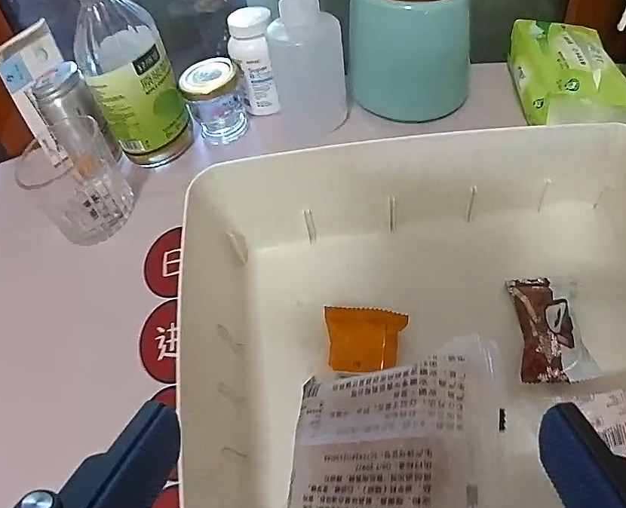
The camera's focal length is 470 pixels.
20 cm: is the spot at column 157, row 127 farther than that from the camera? Yes.
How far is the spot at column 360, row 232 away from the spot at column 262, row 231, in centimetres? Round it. About 7 cm.
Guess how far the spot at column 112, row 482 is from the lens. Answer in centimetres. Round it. About 8 cm.
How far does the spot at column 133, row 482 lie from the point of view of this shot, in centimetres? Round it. About 8 cm.
